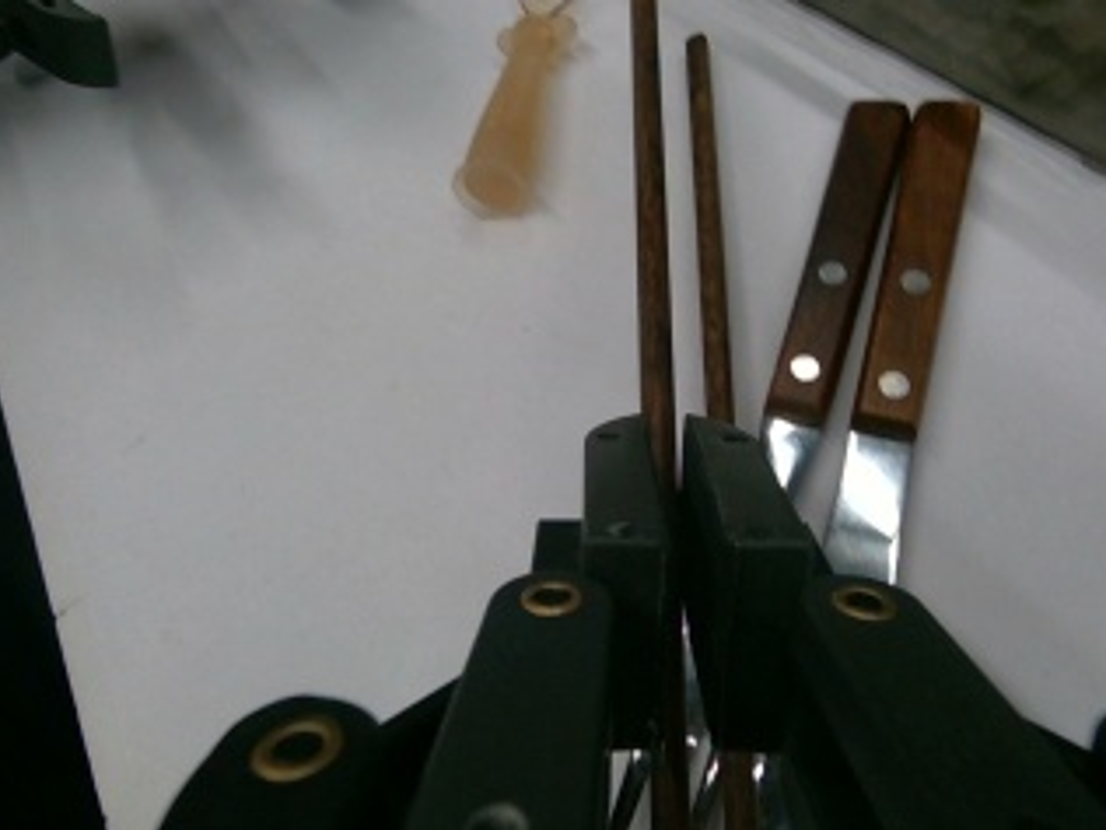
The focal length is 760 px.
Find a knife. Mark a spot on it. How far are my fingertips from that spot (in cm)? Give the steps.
Where the fingertips would meet: at (647, 465), depth ≈ 11.2 cm
Knife: at (862, 530), depth ≈ 14.8 cm
Ahead = object depth - fingertip depth = 14.8 - 11.2 = 3.6 cm
Right of the fingertips ≈ 4.5 cm
Down from the fingertips ≈ 1.5 cm
Distance = √(ahead² + right² + down²) = √(3.6² + 4.5² + 1.5²) = 6.0 cm
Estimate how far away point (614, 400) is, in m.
0.177
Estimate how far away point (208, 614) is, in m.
0.169
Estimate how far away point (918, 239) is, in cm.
17.1
